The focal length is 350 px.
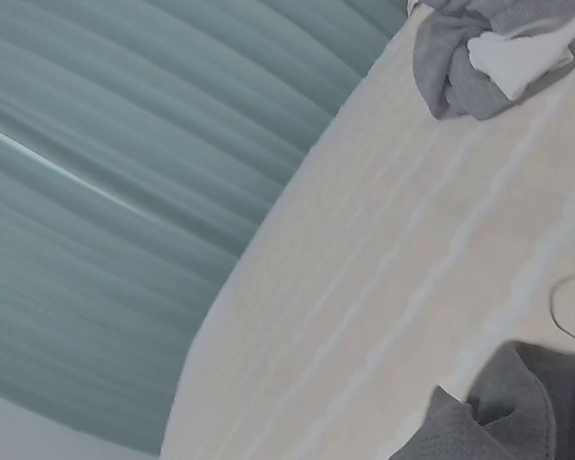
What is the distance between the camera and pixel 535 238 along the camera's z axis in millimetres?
168

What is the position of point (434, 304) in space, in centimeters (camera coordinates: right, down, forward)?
(10.0, 5.0, 21.9)

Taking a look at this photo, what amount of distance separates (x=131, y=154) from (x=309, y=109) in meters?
0.770

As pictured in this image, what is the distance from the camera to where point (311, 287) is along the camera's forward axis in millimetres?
457

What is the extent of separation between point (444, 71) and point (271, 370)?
411 mm

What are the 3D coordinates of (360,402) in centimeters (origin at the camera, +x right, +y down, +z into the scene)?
(5.1, 12.8, 23.5)

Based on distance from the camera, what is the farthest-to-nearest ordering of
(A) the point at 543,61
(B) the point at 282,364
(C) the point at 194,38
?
(C) the point at 194,38
(B) the point at 282,364
(A) the point at 543,61

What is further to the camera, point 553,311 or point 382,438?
point 382,438

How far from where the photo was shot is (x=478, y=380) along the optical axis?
0.485 feet

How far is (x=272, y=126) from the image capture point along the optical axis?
4.906 feet

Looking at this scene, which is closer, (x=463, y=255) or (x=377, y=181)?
(x=463, y=255)

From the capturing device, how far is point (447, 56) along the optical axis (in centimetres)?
32.7

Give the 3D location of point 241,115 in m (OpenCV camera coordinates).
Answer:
(-0.199, -0.472, 1.478)

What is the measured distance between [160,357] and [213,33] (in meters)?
1.578

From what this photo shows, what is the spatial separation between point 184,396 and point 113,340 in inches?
40.47

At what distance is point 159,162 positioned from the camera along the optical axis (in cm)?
152.9

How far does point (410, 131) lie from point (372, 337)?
296 mm

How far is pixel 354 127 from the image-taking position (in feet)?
2.557

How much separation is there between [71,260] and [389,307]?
1.801m

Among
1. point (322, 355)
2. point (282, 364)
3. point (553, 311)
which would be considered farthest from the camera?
point (282, 364)

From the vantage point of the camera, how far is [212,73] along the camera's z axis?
4.662 ft

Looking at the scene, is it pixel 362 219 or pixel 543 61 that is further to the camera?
pixel 362 219

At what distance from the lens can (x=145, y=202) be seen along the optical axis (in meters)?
1.585
